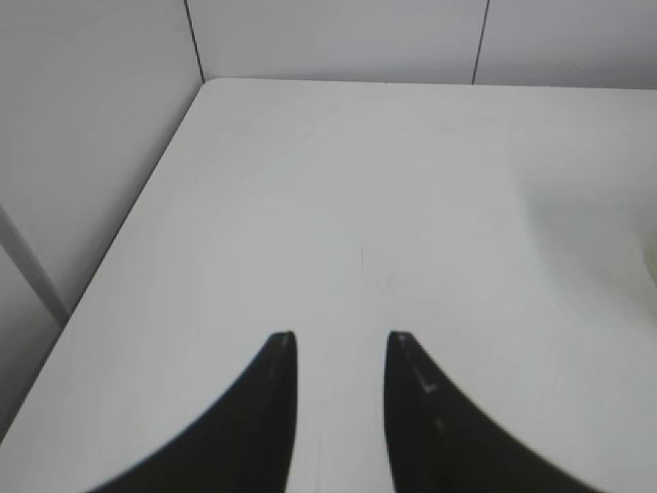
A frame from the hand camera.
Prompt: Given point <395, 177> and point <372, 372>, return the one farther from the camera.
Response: Point <395, 177>

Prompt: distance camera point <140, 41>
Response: 59.8 cm

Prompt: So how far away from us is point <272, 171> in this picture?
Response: 56.8 cm

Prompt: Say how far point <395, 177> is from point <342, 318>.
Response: 19.6 cm

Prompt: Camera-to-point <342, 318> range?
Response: 42.5 cm

